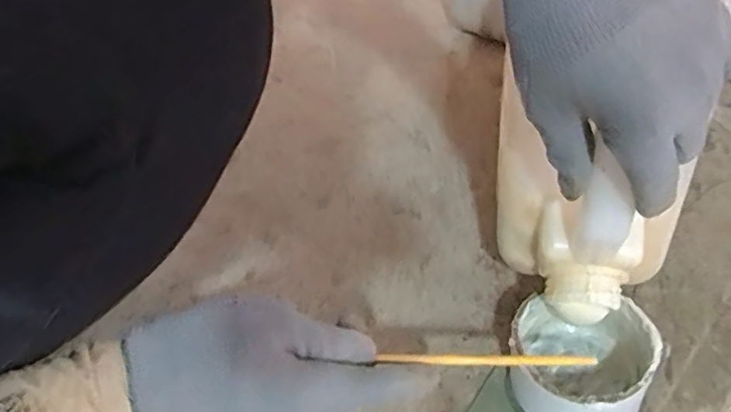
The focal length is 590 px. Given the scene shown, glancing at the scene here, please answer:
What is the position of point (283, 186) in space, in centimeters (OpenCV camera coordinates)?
(-7.5, -1.8, 55.0)

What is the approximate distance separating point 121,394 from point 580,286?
23.7 cm

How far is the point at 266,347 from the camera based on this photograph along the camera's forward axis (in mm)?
277

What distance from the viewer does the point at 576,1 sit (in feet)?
0.724

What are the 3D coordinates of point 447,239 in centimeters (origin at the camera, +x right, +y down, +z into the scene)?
(6.7, 2.7, 48.1)

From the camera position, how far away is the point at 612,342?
387 mm

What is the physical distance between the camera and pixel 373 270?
1.532ft

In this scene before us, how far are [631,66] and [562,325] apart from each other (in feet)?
0.757

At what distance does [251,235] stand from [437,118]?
21.8cm

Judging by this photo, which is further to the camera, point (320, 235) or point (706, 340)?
point (320, 235)

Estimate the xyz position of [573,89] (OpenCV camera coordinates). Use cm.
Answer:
(8.3, -4.7, 23.1)

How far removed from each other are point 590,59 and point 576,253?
138mm

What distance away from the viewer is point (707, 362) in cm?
37.8

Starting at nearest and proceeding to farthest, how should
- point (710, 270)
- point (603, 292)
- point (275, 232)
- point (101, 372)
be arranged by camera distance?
point (101, 372), point (603, 292), point (710, 270), point (275, 232)

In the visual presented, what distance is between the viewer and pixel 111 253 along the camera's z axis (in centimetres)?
21.1

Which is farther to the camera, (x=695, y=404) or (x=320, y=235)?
(x=320, y=235)

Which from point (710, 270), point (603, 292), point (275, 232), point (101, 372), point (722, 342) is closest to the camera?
point (101, 372)

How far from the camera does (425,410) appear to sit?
384mm

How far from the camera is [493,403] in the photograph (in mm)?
376

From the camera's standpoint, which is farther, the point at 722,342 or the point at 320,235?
the point at 320,235

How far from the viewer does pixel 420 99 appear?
614 millimetres

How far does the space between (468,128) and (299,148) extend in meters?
0.168

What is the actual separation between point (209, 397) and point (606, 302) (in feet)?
0.718
